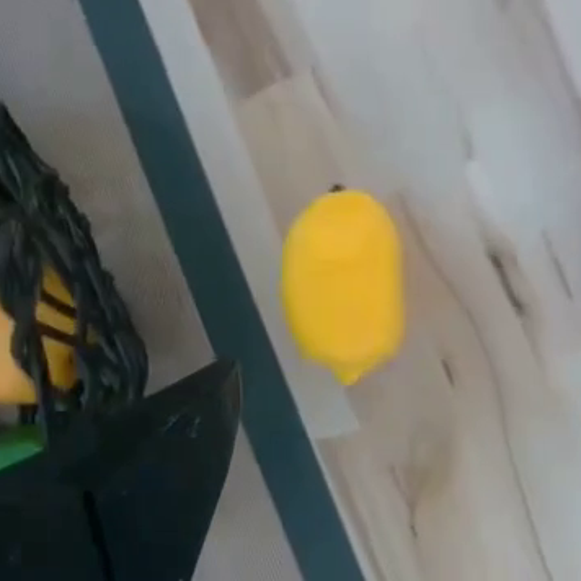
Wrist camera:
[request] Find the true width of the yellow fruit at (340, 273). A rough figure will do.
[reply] The yellow fruit at (340, 273): about 4 cm.
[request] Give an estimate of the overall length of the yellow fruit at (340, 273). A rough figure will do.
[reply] Probably 7 cm.
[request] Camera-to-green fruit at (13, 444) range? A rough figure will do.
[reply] I'd estimate 20 cm.
